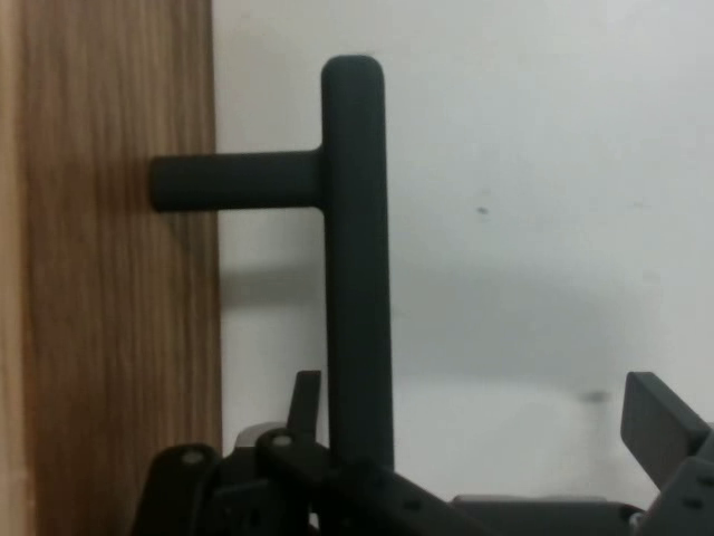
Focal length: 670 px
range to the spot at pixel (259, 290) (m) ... 0.232
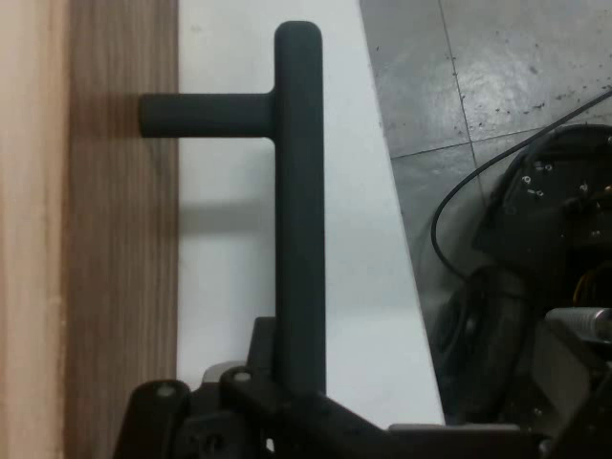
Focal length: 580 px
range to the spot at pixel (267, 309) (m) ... 0.244
